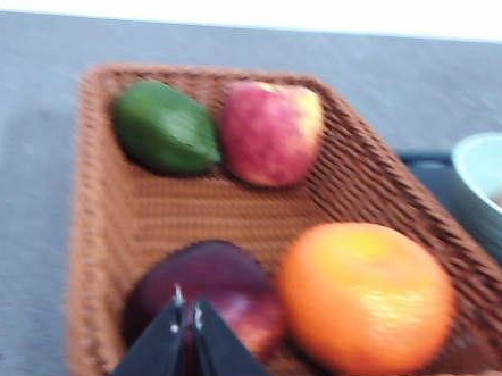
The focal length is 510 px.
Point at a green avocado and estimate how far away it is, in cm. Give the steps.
Position in the image: (164, 128)
Opposite edges: (116, 101), (217, 161)
Span in pixels = sqrt((217 - 116)**2 + (161 - 101)**2) = 117 px
Actual span ~ 8.2 cm
Distance = focal length * actual span / span in pixels = 510 * 8.2 / 117 = 35.7 cm
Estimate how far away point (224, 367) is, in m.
0.091
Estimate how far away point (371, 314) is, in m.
0.210
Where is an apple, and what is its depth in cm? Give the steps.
Position in the image: (270, 123)
Opposite edges: (219, 129), (320, 139)
Span in pixels = sqrt((320 - 219)**2 + (139 - 129)**2) = 101 px
Actual span ~ 6.8 cm
Distance = focal length * actual span / span in pixels = 510 * 6.8 / 101 = 34.3 cm
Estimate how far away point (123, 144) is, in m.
0.369
